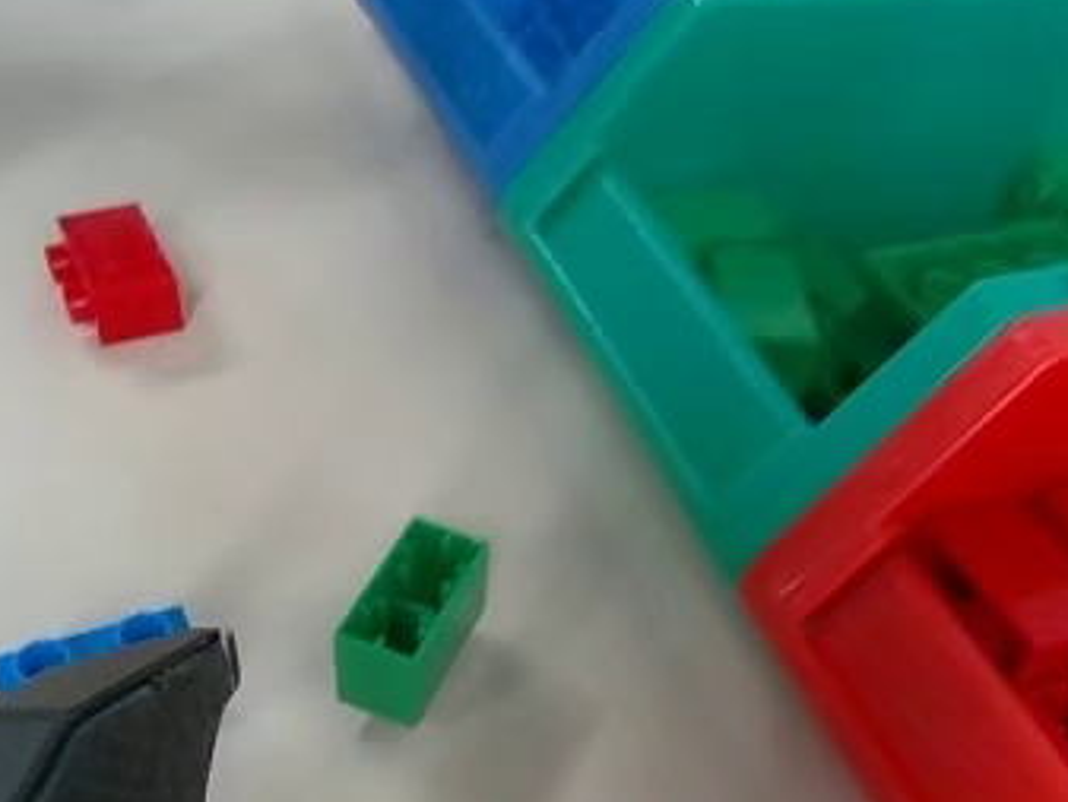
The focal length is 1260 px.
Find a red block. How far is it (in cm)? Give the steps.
Position in the image: (109, 271)
Edge pixels: (59, 286), (168, 264)
Size in the image = √((168 − 59)² + (286 − 264)²) = 111 px
True size ≈ 2.6 cm
Depth = focal length × true size / size in the image = 1260 × 2.6 / 111 = 29.5 cm
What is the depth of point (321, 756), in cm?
22.6
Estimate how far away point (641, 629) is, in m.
0.252
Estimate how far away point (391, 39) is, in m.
0.335
